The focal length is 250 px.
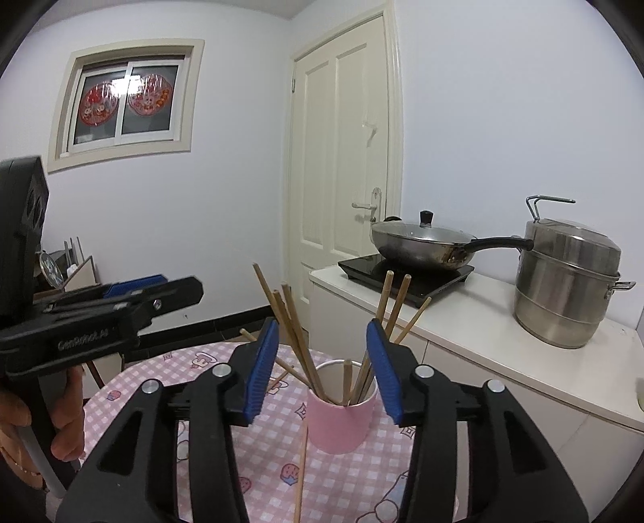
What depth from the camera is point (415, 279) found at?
1.908 feet

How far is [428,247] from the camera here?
537 mm

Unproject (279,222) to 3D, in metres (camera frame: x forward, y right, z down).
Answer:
(1.783, -0.304, -0.287)

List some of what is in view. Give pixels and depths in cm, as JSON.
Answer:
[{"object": "pink cup", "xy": [342, 416], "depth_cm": 22.2}]

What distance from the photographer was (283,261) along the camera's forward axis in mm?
1880

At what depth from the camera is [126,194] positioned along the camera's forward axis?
3.694 ft

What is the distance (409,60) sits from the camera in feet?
2.50

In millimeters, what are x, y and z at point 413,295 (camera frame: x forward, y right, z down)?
(503, 197, 71)

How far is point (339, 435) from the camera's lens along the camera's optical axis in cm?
23.5

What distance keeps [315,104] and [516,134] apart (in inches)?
45.93

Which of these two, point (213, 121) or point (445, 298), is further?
point (213, 121)

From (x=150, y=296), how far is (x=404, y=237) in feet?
1.76

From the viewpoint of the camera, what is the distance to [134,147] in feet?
3.54

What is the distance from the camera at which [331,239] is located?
140.4 cm

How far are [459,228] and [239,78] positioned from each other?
1647 millimetres

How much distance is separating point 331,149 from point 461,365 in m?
1.23

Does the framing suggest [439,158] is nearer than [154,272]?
Yes

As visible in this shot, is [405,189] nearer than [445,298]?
No
